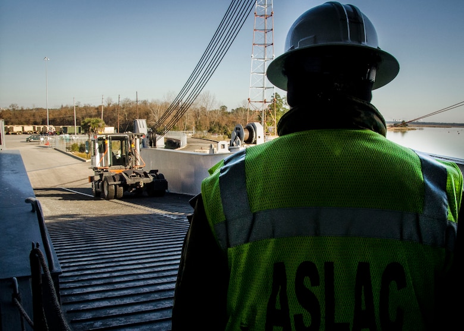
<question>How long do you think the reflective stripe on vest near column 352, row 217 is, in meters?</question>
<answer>around 0.440 m</answer>
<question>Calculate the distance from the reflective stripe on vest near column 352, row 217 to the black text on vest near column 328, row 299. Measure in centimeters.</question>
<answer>around 15.8 cm</answer>
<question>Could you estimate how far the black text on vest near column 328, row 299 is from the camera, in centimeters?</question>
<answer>around 117.0 cm</answer>
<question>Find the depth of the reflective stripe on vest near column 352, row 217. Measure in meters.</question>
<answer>around 1.182 m</answer>
